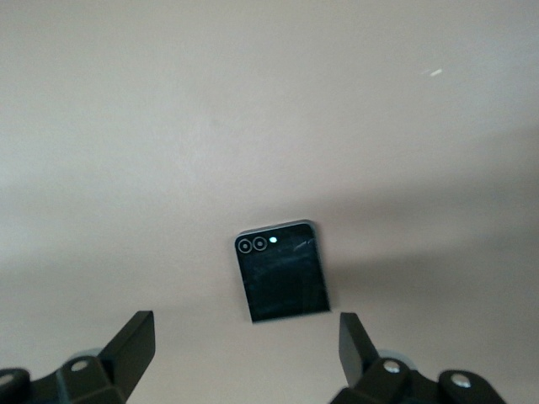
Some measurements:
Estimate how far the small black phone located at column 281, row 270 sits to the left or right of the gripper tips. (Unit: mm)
right by 21
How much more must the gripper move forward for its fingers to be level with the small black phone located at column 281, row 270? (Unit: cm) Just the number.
12.5
